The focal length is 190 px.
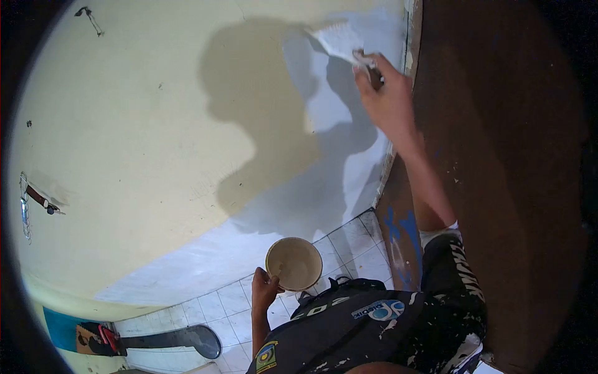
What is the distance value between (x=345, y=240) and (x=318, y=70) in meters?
1.372

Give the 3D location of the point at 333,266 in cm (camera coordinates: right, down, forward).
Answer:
(24.4, 64.3, 143.3)

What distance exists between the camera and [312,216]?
3.477 ft

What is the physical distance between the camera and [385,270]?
1331 mm

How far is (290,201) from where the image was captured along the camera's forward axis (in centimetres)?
76.2

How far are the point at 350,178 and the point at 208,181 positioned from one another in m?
0.619

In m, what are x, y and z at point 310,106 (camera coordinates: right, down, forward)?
(0.018, -0.193, 0.436)

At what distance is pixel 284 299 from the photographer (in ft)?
4.623

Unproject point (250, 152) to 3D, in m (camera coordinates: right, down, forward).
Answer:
(-0.131, -0.083, 0.457)

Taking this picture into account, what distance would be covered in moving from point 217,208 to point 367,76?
1.803 ft

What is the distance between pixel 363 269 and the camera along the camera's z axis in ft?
4.492

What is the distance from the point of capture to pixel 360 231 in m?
1.492

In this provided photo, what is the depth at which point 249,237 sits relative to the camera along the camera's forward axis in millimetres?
867

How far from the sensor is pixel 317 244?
156.6cm

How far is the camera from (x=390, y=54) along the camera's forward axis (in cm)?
42.3

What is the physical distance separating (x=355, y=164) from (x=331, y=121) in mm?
312
